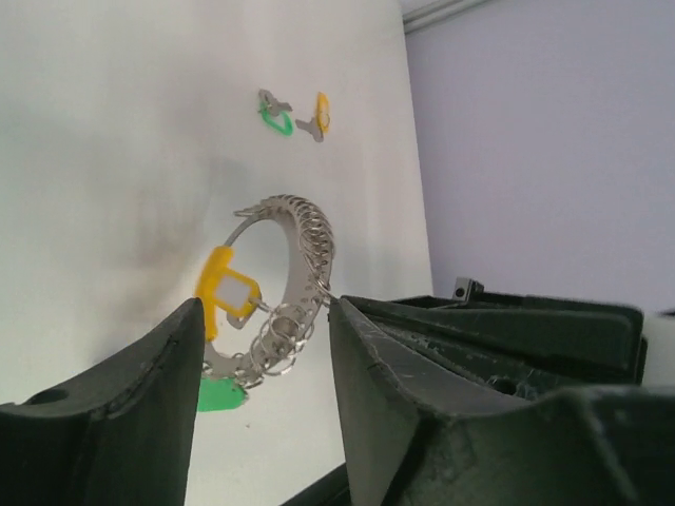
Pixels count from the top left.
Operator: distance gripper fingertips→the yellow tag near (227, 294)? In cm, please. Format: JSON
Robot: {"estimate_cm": 9.9}
